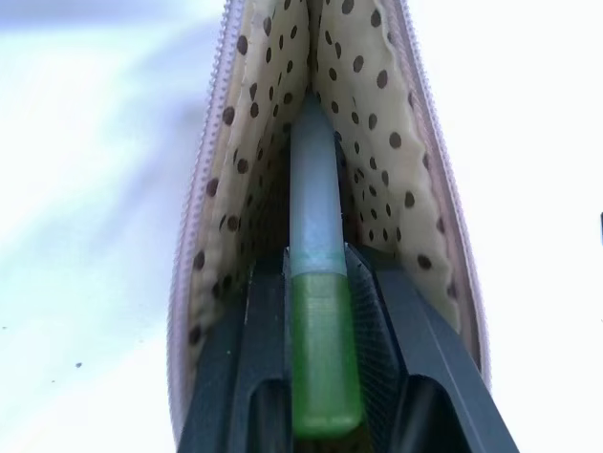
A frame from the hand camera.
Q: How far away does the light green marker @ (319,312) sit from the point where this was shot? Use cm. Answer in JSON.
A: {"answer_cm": 8.0}
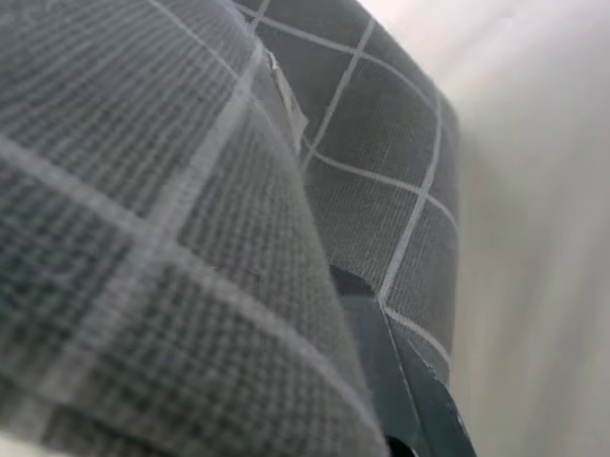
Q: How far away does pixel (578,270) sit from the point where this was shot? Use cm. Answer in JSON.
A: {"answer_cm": 16.1}
